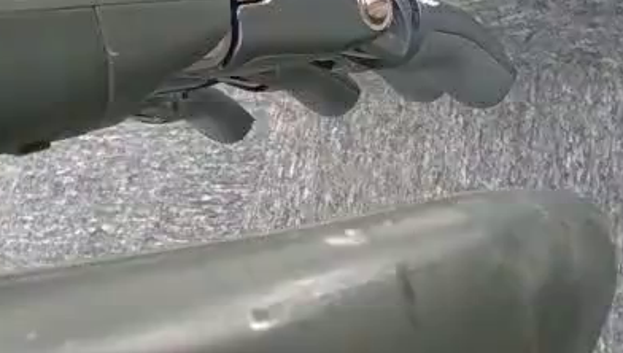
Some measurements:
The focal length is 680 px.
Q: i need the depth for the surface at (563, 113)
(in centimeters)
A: 76.9
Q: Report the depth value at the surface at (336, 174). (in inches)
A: 34.6
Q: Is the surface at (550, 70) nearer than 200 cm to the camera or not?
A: yes
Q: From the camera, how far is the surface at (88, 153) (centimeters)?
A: 114.1
